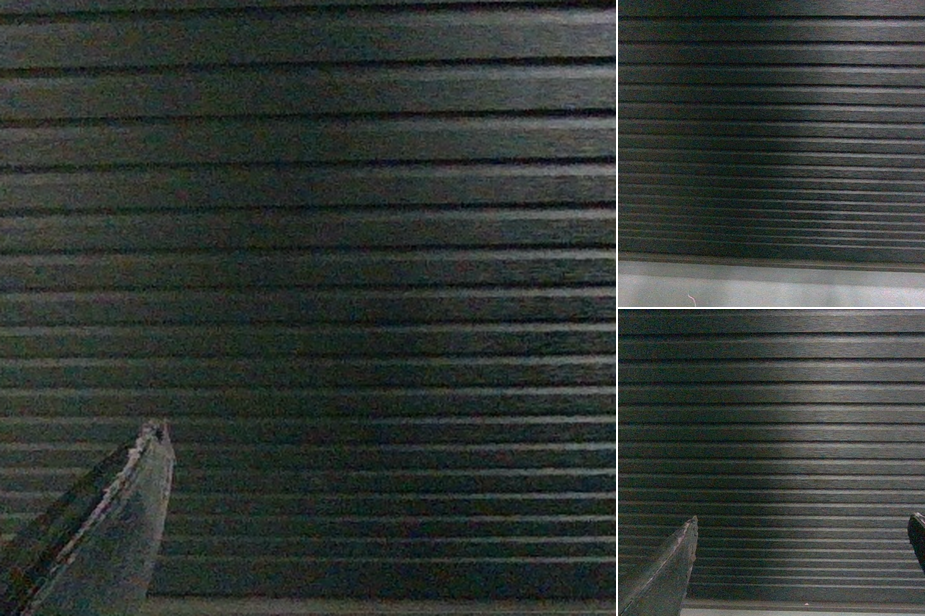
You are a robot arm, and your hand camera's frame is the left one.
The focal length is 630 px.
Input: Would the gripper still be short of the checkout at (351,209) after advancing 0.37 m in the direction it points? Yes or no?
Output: No.
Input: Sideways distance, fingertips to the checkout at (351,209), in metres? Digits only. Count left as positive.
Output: 0.014
